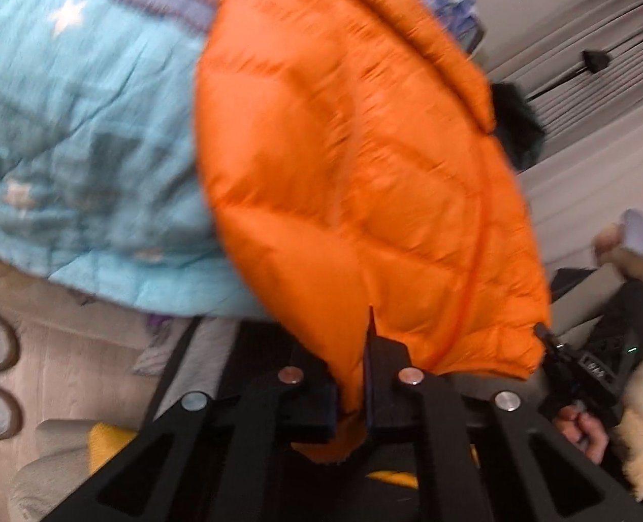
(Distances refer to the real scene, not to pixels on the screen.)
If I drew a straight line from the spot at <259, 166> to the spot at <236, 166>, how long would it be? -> 0.7 centimeters
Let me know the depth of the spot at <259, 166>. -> 8.6 centimeters
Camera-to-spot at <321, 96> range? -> 11.6 centimeters
